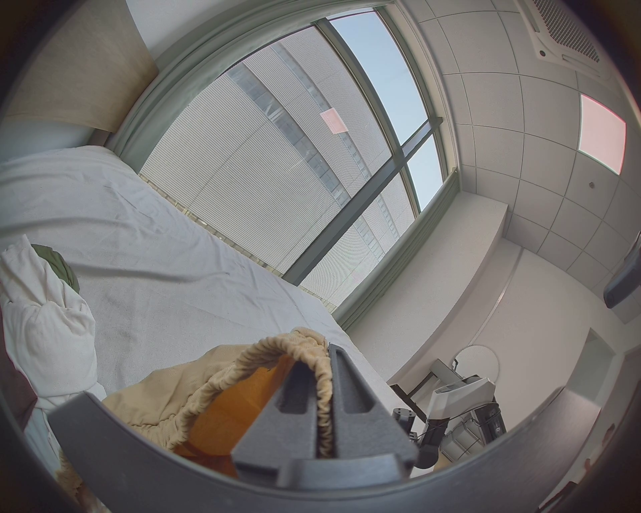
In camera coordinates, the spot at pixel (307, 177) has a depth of 1254 millimeters.
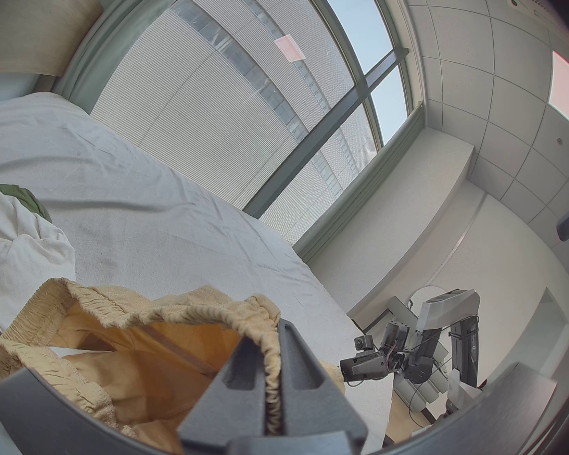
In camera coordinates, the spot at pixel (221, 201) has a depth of 1086 millimeters.
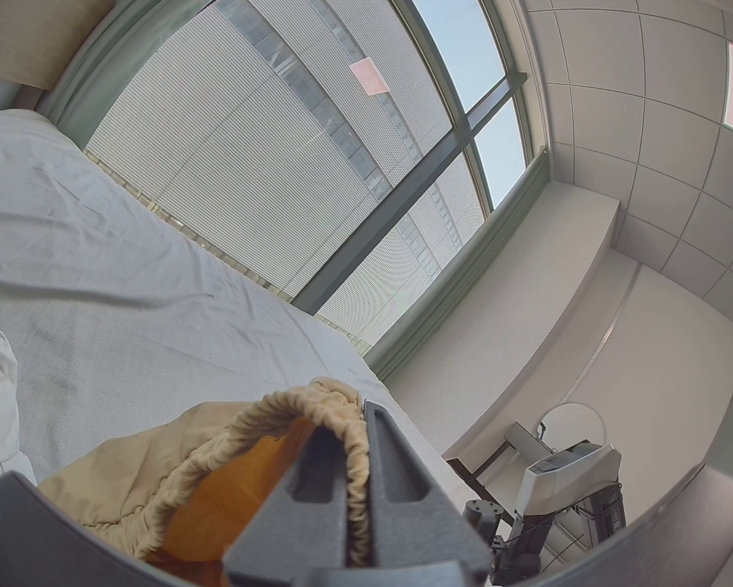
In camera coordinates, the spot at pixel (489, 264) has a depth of 2167 millimeters.
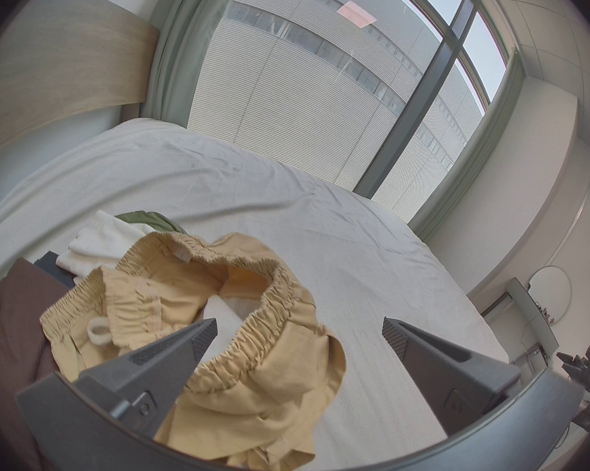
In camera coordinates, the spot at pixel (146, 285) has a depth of 147 millimeters.
